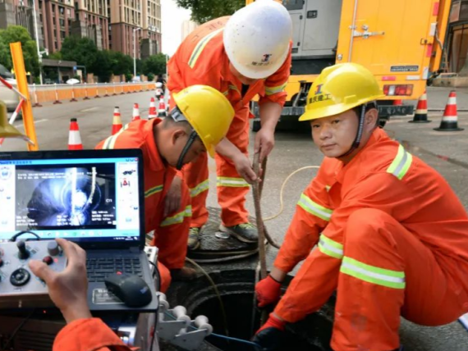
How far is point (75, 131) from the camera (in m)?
4.770
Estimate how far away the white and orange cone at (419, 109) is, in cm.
409.0
